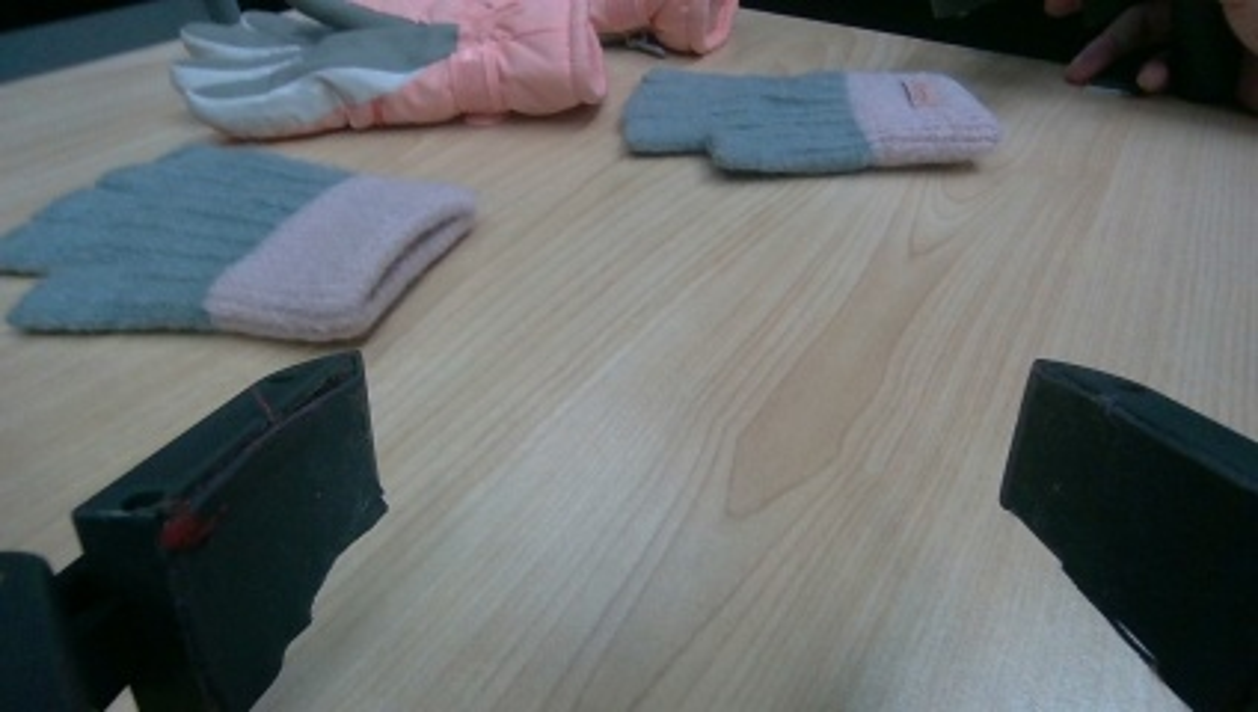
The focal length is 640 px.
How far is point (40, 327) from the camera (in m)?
0.192
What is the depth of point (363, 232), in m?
0.203
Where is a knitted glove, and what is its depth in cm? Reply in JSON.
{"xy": [823, 123], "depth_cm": 27.0}
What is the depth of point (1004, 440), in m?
0.159
